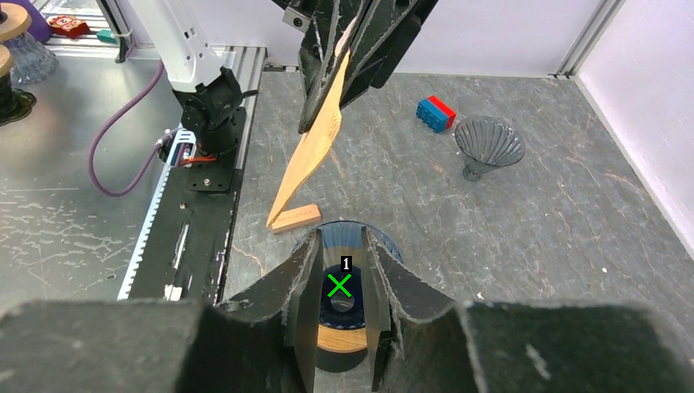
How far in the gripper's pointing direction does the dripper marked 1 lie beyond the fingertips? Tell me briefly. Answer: About 7 centimeters, forward only.
